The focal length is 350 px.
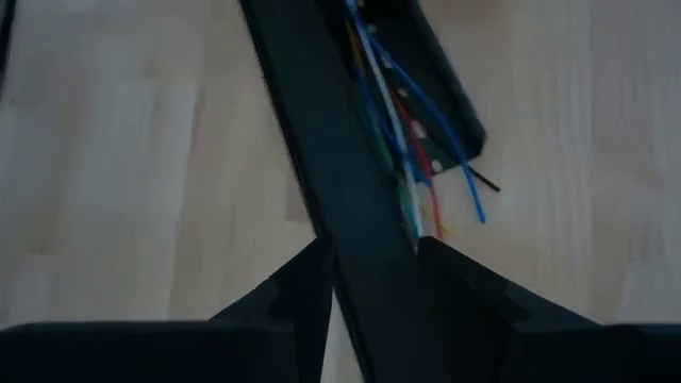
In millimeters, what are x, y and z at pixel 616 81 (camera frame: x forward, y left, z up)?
(179, -143, 58)

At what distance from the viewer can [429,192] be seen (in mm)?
200

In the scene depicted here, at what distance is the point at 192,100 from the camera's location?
26.8cm

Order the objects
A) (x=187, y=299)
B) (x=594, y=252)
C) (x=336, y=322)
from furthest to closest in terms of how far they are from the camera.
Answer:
(x=187, y=299), (x=336, y=322), (x=594, y=252)

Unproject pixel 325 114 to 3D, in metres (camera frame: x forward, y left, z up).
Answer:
(0.214, 0.011, 0.048)

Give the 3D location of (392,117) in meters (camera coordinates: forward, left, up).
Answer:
(0.207, -0.029, 0.045)

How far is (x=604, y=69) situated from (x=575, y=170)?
57 millimetres

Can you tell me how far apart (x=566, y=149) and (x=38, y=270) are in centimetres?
40.3

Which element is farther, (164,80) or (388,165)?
(164,80)

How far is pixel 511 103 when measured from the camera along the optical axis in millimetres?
194

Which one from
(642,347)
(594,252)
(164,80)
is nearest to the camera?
(642,347)

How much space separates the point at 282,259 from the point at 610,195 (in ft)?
0.604

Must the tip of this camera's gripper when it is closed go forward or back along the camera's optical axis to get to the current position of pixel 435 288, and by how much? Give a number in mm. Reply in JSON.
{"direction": "back", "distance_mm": 20}

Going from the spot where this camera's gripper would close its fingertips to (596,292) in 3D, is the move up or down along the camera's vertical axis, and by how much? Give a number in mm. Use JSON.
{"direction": "down", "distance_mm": 30}

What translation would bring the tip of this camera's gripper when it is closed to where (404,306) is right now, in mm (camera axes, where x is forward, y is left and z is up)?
(75, -22, -42)

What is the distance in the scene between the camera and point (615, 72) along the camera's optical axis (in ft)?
0.591

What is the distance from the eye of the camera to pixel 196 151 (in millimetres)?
259

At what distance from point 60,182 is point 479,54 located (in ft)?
1.152

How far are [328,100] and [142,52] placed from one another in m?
0.193

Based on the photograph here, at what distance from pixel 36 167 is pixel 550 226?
0.414 m

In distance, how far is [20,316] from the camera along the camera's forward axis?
290 millimetres

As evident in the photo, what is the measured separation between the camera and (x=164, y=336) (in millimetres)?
35

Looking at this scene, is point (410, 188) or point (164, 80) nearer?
point (410, 188)

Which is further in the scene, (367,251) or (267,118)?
(267,118)

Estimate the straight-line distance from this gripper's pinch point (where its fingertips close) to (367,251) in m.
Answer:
0.085

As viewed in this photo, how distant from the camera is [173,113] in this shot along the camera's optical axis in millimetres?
272

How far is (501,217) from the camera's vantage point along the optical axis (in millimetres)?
186
